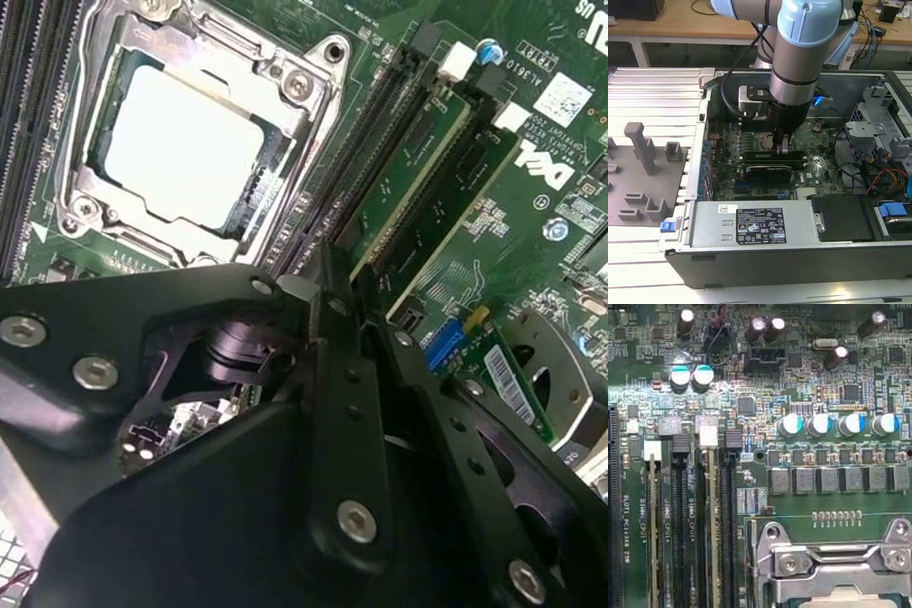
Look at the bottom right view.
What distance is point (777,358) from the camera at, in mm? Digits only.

183

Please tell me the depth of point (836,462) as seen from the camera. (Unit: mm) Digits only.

197

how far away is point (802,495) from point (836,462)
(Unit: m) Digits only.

0.020

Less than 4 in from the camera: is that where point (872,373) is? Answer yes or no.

no

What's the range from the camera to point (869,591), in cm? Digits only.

19.1

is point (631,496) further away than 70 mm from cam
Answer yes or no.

yes

